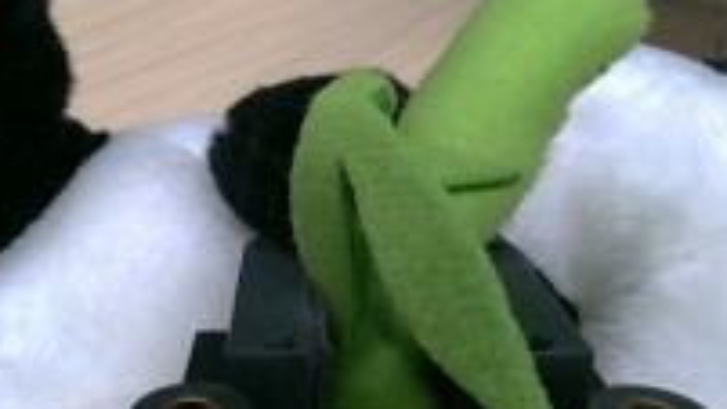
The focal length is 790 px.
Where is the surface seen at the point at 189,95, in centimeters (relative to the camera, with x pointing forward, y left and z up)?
(32.8, 7.3, 4.5)

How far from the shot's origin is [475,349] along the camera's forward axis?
74 millimetres

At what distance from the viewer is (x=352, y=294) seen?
8.5 centimetres

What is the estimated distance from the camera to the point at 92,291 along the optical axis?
8.8cm

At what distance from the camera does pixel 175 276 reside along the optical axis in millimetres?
92

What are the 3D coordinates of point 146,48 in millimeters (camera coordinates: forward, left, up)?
(344, 96, 68)

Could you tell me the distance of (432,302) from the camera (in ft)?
0.25

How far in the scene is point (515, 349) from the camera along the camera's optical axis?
0.239ft

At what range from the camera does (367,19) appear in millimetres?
363

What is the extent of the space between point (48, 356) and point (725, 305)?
0.08 metres

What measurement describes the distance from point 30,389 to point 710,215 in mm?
80

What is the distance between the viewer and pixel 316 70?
0.34 meters

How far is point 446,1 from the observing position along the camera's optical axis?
0.37 m

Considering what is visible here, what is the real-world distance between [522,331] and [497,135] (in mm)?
24

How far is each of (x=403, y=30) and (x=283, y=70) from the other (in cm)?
5.9

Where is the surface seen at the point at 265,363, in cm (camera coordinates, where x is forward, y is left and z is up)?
(7.1, 0.9, -1.5)
